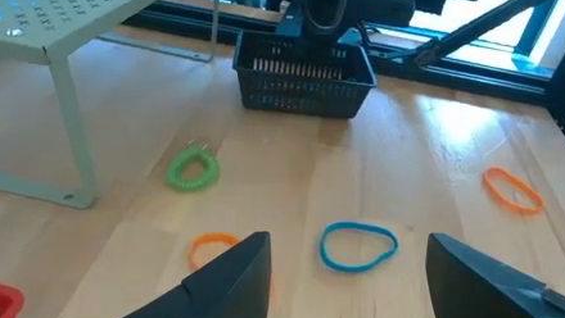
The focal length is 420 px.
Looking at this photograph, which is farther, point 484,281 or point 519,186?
point 519,186

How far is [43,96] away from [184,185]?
0.673 ft

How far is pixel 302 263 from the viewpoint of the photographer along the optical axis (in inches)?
12.22

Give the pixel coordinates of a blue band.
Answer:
(358,244)

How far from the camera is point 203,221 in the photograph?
1.097 ft

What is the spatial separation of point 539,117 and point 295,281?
471mm

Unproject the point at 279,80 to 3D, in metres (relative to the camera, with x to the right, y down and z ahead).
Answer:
(-0.003, -0.083, 0.448)

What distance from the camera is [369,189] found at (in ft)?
1.281

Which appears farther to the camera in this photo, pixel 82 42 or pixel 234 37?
pixel 234 37

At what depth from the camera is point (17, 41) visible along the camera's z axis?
241 millimetres

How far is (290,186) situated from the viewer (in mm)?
381

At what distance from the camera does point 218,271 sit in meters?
0.080

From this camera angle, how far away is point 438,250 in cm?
9.4

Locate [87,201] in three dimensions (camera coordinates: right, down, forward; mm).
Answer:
(-149, 34, 328)

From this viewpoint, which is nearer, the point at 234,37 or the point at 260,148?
the point at 260,148

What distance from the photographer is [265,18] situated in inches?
26.42

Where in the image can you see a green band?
(193, 172)

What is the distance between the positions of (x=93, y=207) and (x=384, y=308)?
0.235 metres

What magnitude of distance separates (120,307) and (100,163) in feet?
0.495
